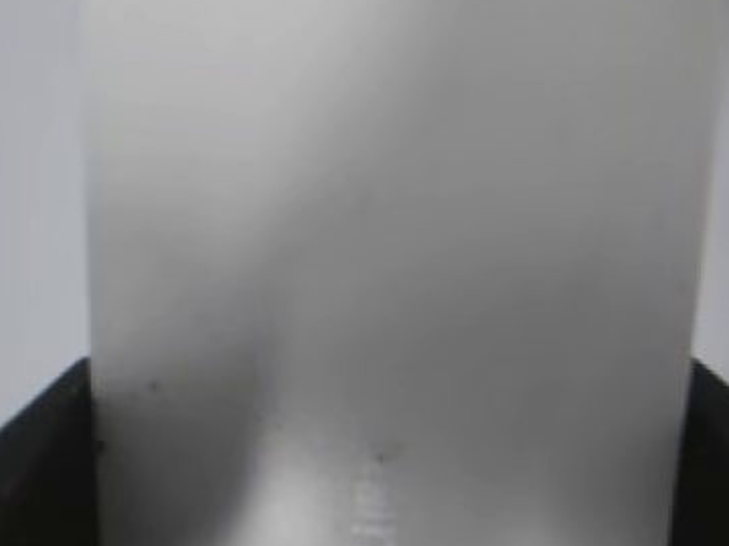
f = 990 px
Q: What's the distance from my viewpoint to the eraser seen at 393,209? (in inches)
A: I'd estimate 3.7 in.
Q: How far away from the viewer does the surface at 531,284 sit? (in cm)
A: Maybe 9.6 cm.
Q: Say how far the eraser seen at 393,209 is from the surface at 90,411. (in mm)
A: I get 38 mm.
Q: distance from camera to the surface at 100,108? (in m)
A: 0.094 m or so.
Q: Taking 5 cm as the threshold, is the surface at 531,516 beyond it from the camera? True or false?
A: True
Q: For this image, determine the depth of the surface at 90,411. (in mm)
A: Maybe 104 mm.
